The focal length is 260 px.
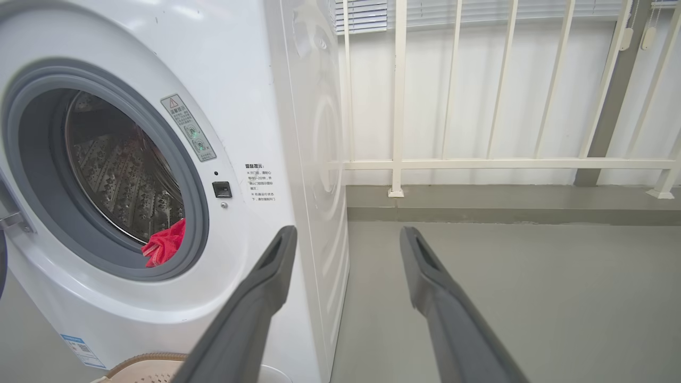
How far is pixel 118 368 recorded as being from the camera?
47.6 cm

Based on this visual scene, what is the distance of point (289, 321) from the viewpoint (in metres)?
0.409

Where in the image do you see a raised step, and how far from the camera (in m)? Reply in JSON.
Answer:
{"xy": [478, 205], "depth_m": 1.117}

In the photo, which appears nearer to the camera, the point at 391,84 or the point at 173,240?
the point at 173,240

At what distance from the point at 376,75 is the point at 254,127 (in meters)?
1.046

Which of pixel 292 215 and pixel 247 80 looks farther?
pixel 292 215

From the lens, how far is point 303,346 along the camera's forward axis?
1.417 ft

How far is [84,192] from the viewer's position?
0.492m

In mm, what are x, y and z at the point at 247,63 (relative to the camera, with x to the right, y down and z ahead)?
(-89, -147, 254)

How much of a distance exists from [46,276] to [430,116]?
1.341m

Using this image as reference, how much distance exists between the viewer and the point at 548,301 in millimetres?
719

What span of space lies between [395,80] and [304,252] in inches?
36.98

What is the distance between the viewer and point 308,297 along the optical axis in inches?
15.42

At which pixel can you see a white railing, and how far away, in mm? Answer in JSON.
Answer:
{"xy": [478, 161], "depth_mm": 1162}

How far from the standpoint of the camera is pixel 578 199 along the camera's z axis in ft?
3.600

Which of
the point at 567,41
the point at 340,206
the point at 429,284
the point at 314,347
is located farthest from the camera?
the point at 567,41

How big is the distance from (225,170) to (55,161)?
36.7cm

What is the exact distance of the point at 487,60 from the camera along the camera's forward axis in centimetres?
106.1

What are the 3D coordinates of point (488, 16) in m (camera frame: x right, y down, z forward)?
(0.581, -0.758, 0.971)
